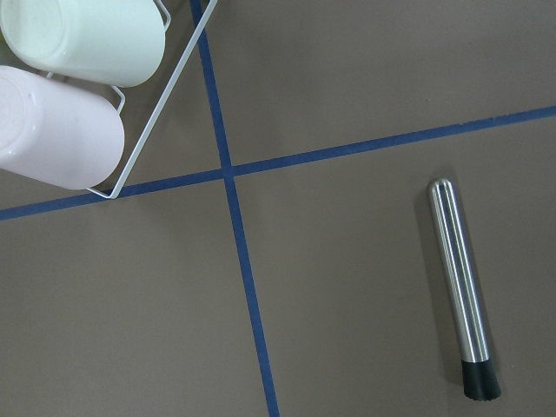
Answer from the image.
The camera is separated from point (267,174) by 391 millimetres.
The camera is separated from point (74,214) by 386 millimetres.
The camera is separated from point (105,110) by 288 millimetres.
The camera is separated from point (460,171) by 396 millimetres.
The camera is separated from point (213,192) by 390 millimetres.
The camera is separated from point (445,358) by 397 millimetres.
